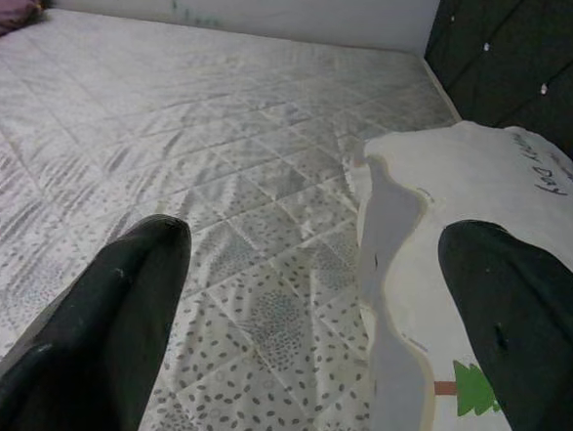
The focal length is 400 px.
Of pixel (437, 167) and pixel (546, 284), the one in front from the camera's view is pixel (546, 284).
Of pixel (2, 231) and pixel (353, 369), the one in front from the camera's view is pixel (353, 369).
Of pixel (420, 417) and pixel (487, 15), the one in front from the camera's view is pixel (420, 417).
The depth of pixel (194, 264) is 535 millimeters.
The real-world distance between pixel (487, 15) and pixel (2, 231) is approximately 1024 millimeters.
